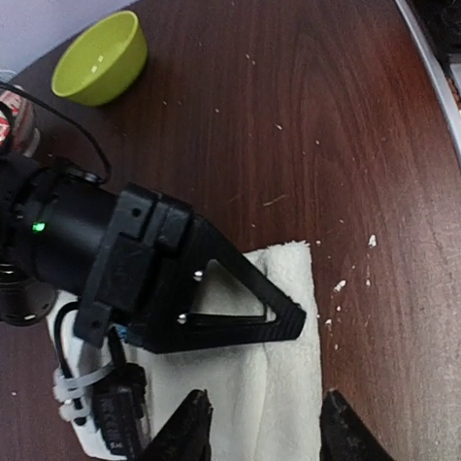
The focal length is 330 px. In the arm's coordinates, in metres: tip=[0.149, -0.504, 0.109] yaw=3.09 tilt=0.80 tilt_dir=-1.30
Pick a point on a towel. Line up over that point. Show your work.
Towel: at (264, 385)
Going straight down, the gripper lands at: (312, 377)
Gap right in the image ≈ -0.029 m
Gap up in the image ≈ -0.006 m
Image right, in the arm's axes = (cos(yaw), sin(yaw)) = (cos(3.09), sin(3.09)) = (-0.999, 0.052)
Image up, in the arm's axes = (-sin(yaw), cos(yaw)) = (-0.052, -0.999)
Move = gap right × image right + gap up × image up = -0.029 × (-0.999, 0.052) + (-0.006) × (-0.052, -0.999) = (0.029, 0.004) m
Target = tip + move = (0.149, -0.504) + (0.029, 0.004) = (0.178, -0.500) m
Distance to move = √(0.029² + 0.004²) = 0.029 m
Lined up to begin with (within 0.02 m)? 0.029 ≥ 0.02, so no
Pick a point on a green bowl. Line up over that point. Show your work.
Green bowl: at (93, 82)
Going straight down, the gripper lands at: (312, 377)
Gap right in the image ≈ -0.171 m
Gap up in the image ≈ 0.228 m
Image right, in the arm's axes = (cos(yaw), sin(yaw)) = (cos(3.09), sin(3.09)) = (-0.999, 0.052)
Image up, in the arm's axes = (-sin(yaw), cos(yaw)) = (-0.052, -0.999)
Move = gap right × image right + gap up × image up = -0.171 × (-0.999, 0.052) + 0.228 × (-0.052, -0.999) = (0.159, -0.237) m
Target = tip + move = (0.149, -0.504) + (0.159, -0.237) = (0.308, -0.741) m
Distance to move = √(0.159² + (-0.237)²) = 0.285 m
Lined up to begin with (within 0.02 m)? 0.285 ≥ 0.02, so no
